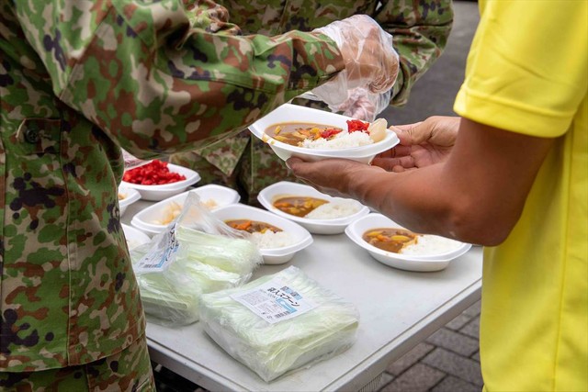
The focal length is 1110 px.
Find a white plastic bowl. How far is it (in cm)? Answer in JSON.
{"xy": [317, 118], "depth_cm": 174.6}
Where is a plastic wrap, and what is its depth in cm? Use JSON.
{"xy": [281, 325], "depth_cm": 154.9}
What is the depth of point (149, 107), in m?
1.234
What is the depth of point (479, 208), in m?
1.161
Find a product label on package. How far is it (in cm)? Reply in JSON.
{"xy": [275, 301], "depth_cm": 160.3}
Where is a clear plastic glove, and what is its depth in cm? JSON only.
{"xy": [359, 59], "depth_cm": 147.3}
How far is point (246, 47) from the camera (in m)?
1.308
